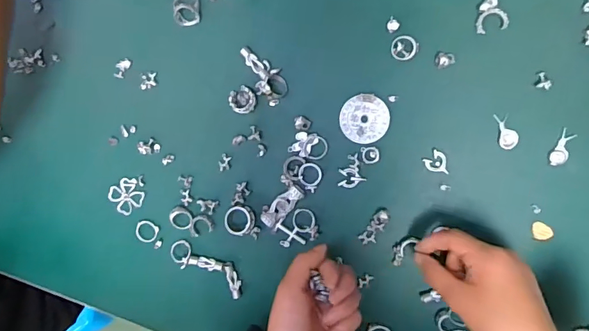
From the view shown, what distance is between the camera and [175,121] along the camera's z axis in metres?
0.424

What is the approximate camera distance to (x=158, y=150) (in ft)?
1.404

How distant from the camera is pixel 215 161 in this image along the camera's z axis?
41.9 cm

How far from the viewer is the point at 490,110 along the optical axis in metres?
0.377

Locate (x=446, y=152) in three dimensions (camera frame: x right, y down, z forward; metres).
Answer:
(0.131, -0.012, 0.387)

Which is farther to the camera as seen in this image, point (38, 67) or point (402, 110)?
point (38, 67)

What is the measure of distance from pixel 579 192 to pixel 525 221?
4.9 centimetres

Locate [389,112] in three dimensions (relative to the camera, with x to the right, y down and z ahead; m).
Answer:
(0.083, -0.047, 0.391)

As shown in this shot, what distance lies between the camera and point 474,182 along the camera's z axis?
1.267ft

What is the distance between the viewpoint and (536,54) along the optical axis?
36.6 cm

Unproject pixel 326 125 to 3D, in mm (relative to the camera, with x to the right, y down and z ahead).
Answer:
(28, -36, 402)

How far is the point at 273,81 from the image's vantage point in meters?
0.399

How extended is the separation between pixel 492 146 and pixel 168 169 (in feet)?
0.961

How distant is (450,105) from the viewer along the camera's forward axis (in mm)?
382

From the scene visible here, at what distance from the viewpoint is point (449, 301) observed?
0.339 metres

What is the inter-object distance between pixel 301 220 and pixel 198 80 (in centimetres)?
16.2

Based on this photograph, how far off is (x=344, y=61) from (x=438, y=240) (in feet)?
0.561

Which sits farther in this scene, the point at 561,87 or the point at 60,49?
the point at 60,49

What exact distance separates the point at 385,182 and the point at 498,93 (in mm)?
118

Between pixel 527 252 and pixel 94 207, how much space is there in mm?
405
